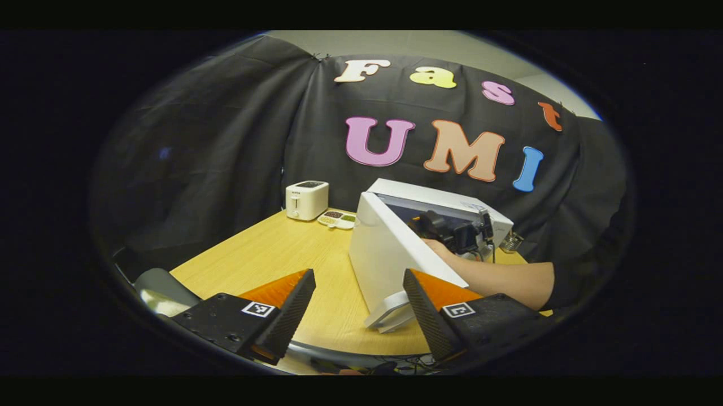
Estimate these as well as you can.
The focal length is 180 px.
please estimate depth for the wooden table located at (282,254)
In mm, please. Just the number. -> 459
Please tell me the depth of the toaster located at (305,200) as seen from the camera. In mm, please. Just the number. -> 655
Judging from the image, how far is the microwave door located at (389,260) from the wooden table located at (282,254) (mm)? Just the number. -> 346
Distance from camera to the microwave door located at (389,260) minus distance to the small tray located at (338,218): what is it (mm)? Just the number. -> -514
